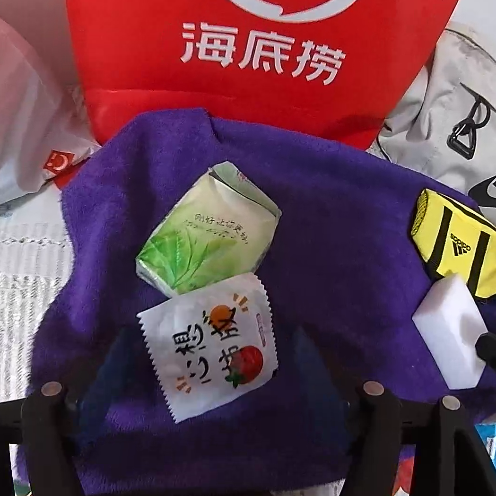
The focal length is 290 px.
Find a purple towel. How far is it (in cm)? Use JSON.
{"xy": [335, 258], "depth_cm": 18.6}
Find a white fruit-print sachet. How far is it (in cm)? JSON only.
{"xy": [213, 348], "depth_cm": 12.8}
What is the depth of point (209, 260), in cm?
14.2
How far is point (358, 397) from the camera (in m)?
0.070
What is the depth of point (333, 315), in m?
0.169
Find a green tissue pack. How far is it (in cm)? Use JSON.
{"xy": [208, 232], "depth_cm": 14.7}
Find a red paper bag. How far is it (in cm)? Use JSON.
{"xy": [265, 21], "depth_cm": 11.5}
